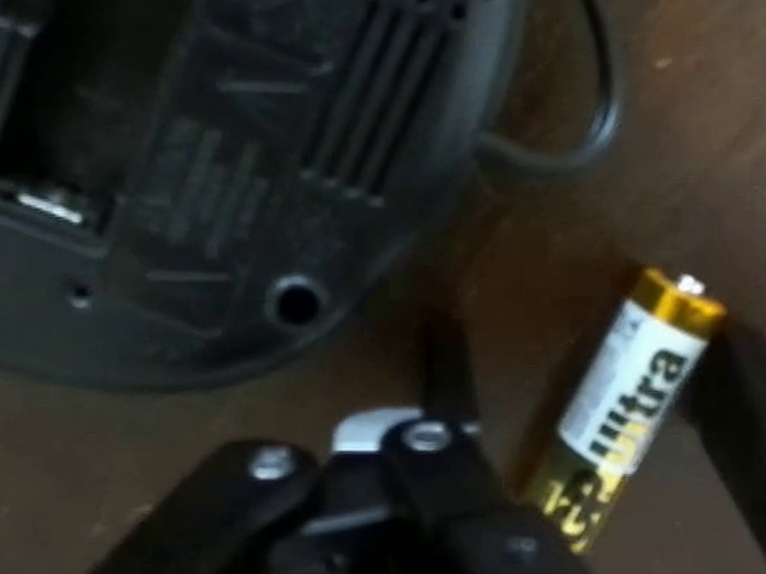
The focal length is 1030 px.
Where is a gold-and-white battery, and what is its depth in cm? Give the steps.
Location: (621, 388)
Edge pixels: (581, 384), (658, 428)
Size in pixels = √((658 - 581)² + (428 - 384)²) = 89 px
Physical size ≈ 1.4 cm
Distance from the camera = focal length × physical size / size in pixels = 1030 × 1.4 / 89 = 16.2 cm
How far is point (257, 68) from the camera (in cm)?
11.9
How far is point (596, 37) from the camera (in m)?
0.157
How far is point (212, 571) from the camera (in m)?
0.099
